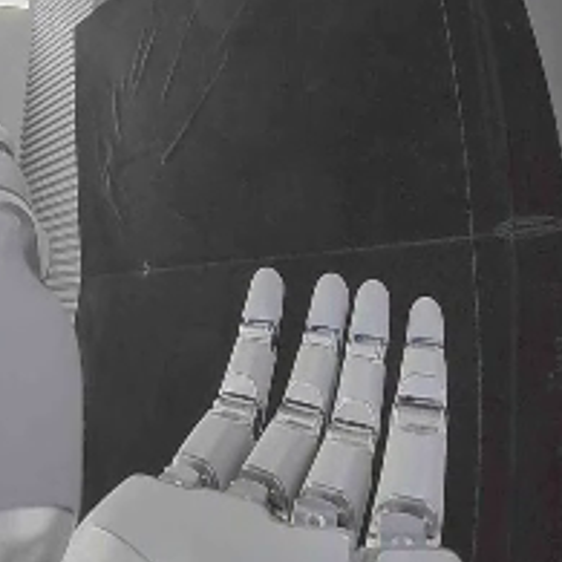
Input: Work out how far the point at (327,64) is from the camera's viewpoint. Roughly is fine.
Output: 85 cm
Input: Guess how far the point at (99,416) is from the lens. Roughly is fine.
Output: 119 cm
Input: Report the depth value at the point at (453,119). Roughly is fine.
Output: 74 cm
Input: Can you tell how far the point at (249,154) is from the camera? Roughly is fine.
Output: 95 cm
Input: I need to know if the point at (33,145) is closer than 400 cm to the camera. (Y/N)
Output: Y
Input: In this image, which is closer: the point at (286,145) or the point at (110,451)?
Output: The point at (286,145)
